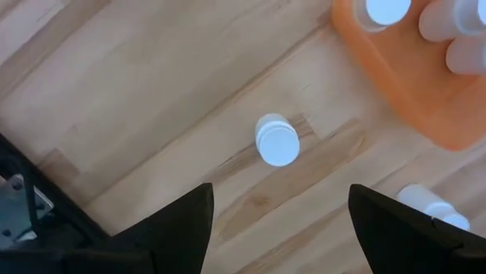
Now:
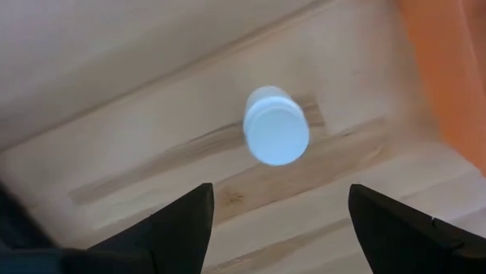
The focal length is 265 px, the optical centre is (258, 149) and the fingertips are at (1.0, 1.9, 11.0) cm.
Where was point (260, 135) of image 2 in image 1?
[268, 150]
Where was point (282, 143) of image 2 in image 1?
[283, 150]
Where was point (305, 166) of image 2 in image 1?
[309, 165]
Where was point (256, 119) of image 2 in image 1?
[262, 139]
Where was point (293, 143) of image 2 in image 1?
[290, 148]
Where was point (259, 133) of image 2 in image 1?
[267, 149]
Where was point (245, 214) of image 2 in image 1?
[272, 212]
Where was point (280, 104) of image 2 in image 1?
[276, 126]
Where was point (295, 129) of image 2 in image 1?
[289, 139]
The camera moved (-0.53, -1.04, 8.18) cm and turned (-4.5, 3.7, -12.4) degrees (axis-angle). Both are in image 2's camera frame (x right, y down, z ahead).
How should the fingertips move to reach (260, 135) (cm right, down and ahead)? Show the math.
In image 1: (268, 150)
Lens distortion: small
Without the rotation = (268, 150) rotated by (4.5, -3.7, 12.4) degrees = (253, 130)
Parallax in x = 253 - 260 = -7 px, too small to triangulate
Depth by eye ~ 14.5 cm
Right of the camera = (x - centre x) * depth / focal length = (260 - 258) * 14.5 / 265 = 0.1 cm
Down from the camera = (y - centre y) * depth / focal length = (135 - 149) * 14.5 / 265 = -0.8 cm
From the fingertips = (right, down, depth) - fingertips = (0.1, -0.8, 14.5) - (1.0, 1.9, 11.0) = (-0.9, -2.7, 3.5) cm
Would closing now pinch that exact spot? no
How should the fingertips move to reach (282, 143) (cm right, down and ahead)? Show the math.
In image 1: (283, 150)
Lens distortion: small
Without the rotation = (283, 150) rotated by (4.5, -3.7, 12.4) degrees = (267, 133)
Parallax in x = 267 - 282 = -15 px
Pixels from centre = 267 - 258 = 9 px
Depth = (focal length * move right - pixels from centre * move ahead) / parallax = (265 * (-0.53) - 9 * 8.18) / (-15) = (-140.45 - 73.62) / (-15) = -214.07 / (-15) = 14.3 cm
Right of the camera = (x - centre x) * depth / focal length = (282 - 258) * 14.3 / 265 = 1.3 cm
Down from the camera = (y - centre y) * depth / focal length = (143 - 149) * 14.3 / 265 = -0.3 cm
From the fingertips = (right, down, depth) - fingertips = (1.3, -0.3, 14.3) - (1.0, 1.9, 11.0) = (0.3, -2.2, 3.3) cm
Would closing now pinch that exact spot? no
